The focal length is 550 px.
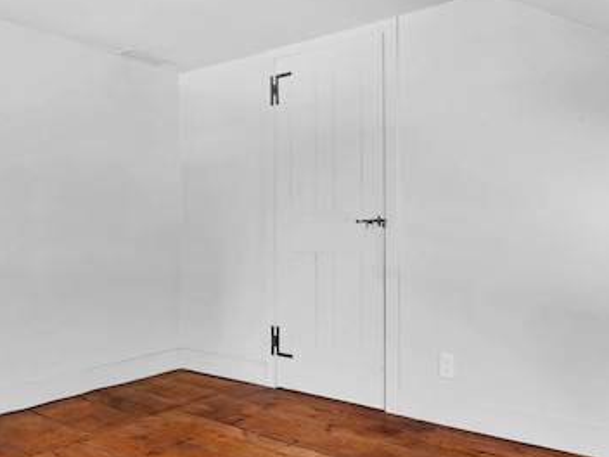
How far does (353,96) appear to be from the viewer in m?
3.11

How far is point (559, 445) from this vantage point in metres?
2.33

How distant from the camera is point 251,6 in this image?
2.85m

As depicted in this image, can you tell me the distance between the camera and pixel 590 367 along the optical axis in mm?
2250

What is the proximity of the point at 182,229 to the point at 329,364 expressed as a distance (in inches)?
61.5

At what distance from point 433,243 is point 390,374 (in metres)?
0.76

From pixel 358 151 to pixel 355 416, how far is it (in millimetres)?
1446

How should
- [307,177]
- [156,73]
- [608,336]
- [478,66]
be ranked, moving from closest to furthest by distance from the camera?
1. [608,336]
2. [478,66]
3. [307,177]
4. [156,73]

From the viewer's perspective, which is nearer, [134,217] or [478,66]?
[478,66]

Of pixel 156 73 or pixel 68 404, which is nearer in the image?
pixel 68 404

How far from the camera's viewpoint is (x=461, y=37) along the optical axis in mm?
2656

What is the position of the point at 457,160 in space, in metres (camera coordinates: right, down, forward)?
(0.77, -0.34, 2.68)

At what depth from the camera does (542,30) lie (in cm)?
240

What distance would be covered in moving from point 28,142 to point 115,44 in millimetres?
767

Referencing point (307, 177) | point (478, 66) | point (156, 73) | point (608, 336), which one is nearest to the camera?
point (608, 336)

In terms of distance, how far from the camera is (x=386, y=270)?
2.94 metres

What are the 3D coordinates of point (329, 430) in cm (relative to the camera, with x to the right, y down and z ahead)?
(14, 100, 274)

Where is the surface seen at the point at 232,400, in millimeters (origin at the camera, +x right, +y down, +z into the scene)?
(-401, 1006, 3300)

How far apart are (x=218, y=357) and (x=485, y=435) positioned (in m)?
1.93

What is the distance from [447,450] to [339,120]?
72.9 inches

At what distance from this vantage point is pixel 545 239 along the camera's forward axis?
2.39 meters

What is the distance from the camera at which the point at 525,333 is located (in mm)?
2447

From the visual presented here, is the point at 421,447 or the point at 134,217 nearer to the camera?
the point at 421,447
